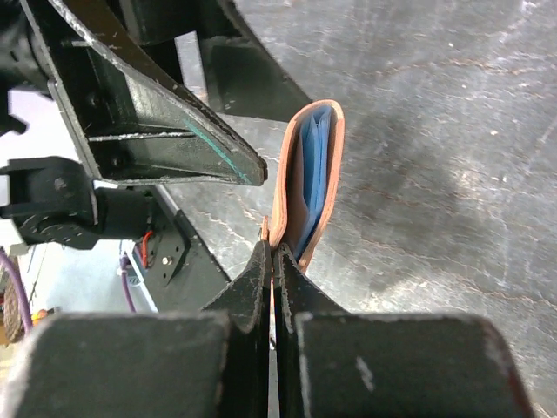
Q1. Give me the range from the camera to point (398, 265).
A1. 22.1 cm

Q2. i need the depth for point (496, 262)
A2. 18.4 cm

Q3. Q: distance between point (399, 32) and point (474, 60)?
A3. 5.8 cm

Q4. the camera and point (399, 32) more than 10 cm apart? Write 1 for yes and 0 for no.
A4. 1

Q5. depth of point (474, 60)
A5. 19.9 cm

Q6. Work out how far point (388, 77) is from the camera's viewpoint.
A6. 23.5 cm

